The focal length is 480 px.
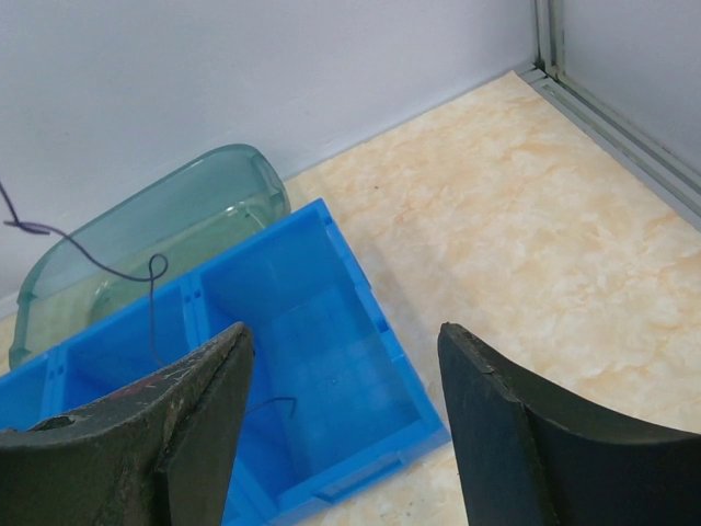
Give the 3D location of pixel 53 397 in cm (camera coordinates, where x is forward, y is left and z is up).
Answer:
(43.4, 27.2, -12.3)

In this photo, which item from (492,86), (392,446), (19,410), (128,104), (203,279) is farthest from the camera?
(492,86)

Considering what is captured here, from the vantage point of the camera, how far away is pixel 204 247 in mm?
679

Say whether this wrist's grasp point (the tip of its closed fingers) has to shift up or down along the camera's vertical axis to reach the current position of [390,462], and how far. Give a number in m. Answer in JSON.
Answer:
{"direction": "down", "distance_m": 0.132}

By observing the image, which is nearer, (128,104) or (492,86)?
(128,104)

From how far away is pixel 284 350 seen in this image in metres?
0.51

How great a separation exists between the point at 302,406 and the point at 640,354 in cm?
30.2

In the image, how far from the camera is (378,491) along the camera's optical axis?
0.39m

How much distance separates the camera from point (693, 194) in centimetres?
45.7

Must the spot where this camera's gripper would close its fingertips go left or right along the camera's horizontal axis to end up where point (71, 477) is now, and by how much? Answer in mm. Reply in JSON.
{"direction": "left", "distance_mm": 31}

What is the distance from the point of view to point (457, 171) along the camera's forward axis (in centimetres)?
58.8

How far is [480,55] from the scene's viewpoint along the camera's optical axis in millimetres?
683

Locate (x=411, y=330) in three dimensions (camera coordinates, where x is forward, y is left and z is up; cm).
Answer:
(47.2, -6.1, -6.7)

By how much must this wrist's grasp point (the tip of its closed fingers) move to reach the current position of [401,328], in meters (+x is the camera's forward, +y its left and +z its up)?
(0.330, -0.053, -0.044)

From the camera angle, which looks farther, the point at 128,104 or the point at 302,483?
the point at 128,104

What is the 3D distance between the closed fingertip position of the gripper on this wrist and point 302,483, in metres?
0.26

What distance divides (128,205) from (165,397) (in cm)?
65.7

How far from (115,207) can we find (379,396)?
0.47 metres

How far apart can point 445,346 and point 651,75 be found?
52.6 centimetres

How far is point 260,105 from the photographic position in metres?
0.65

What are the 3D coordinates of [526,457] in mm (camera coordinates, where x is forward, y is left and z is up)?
(75, -28, -31)

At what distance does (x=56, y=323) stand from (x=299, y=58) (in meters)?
0.47

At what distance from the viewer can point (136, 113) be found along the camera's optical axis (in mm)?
619

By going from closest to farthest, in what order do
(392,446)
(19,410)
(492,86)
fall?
(392,446)
(19,410)
(492,86)

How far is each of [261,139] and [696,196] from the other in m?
0.54

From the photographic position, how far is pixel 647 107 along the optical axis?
53.2 cm

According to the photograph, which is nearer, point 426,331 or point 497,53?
point 426,331
